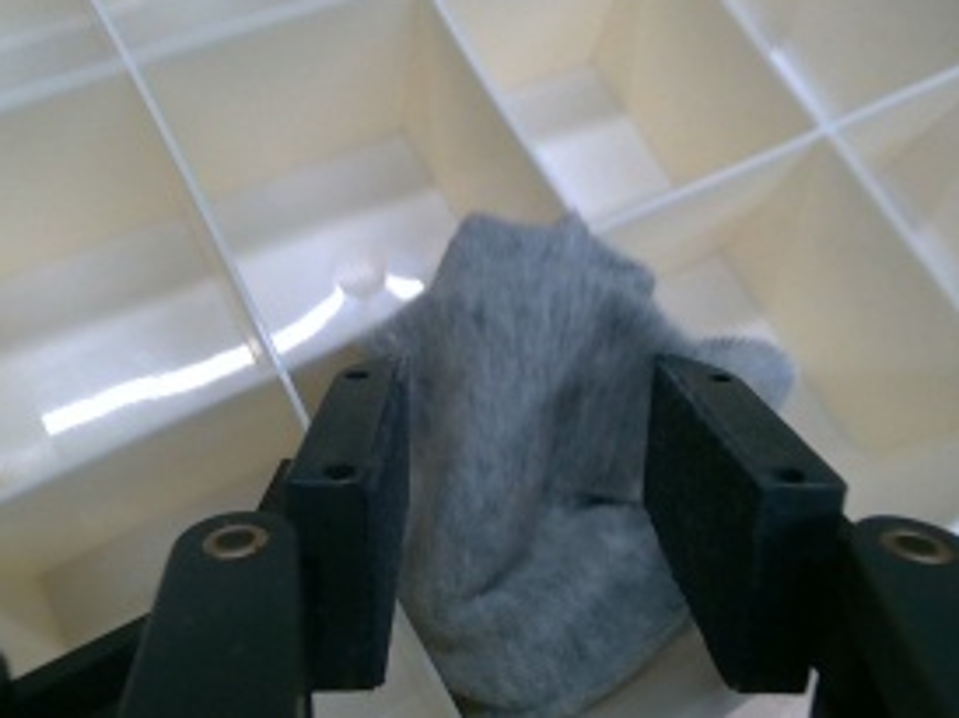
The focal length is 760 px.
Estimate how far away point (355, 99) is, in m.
0.17
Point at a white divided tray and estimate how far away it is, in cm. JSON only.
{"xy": [106, 173], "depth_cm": 14.9}
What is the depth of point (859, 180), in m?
0.15
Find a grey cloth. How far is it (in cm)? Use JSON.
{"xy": [544, 604], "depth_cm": 11.3}
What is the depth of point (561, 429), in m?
0.11
